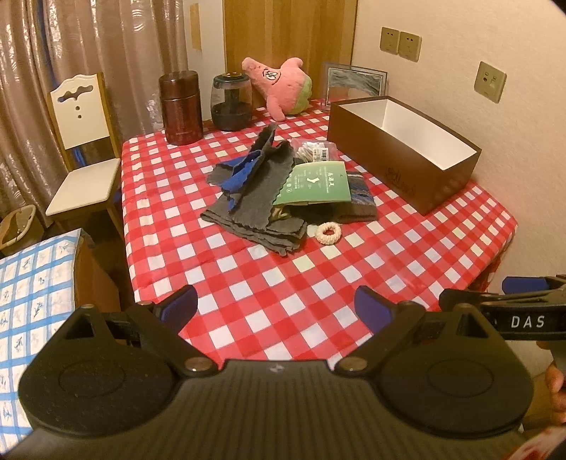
What's the distance from my viewpoint to the spot at pixel <68, 272> (inches)?
=> 26.3 in
From where the camera stands, is the spot at pixel <323, 222> or the spot at pixel <318, 101> closer?
=> The spot at pixel <323, 222>
Give the depth of the spot at pixel <172, 173> relative to the camera. (Unit: inches)
=> 22.8 in
Please report the distance between the lens and the spot at pixel <324, 353>. (Unit: inches)
=> 12.1 in
the camera and the spot at pixel <458, 90> more than 11 in apart? (Y/N)
=> Y
depth of the spot at pixel <357, 103>
(Unit: inches)
=> 25.6 in
